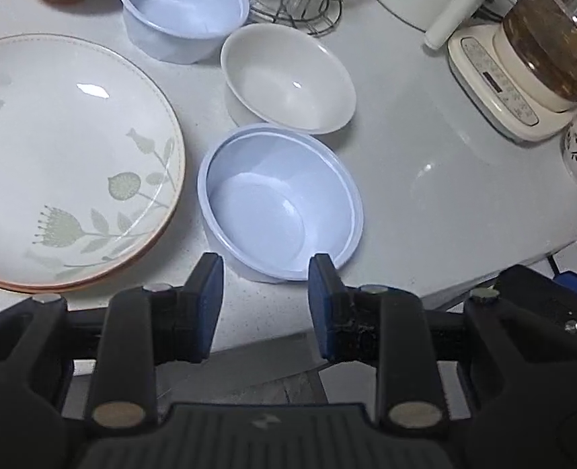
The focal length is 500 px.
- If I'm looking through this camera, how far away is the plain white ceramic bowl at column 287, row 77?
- around 44.5cm
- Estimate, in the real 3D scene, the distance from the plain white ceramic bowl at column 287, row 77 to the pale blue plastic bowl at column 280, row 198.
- around 12.7cm
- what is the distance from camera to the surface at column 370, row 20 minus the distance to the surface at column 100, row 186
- around 24.8cm
